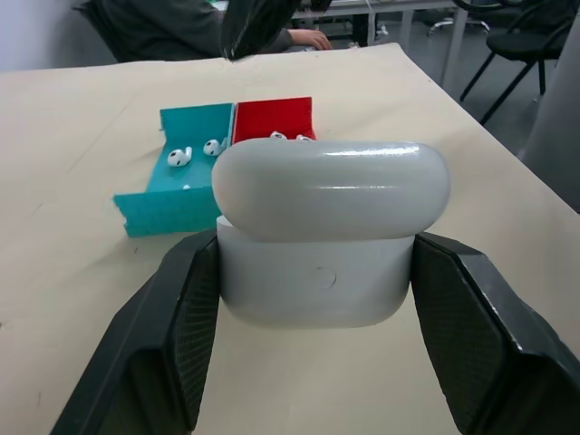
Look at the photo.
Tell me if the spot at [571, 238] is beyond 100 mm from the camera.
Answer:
yes
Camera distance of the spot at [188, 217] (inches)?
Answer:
approximately 10.1 in
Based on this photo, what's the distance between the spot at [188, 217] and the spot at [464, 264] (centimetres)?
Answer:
approximately 21.3 cm
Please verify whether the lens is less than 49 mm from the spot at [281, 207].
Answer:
no
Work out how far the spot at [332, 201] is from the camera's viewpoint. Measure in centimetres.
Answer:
approximately 7.6 cm
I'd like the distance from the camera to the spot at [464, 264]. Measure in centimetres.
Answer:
approximately 7.4 cm
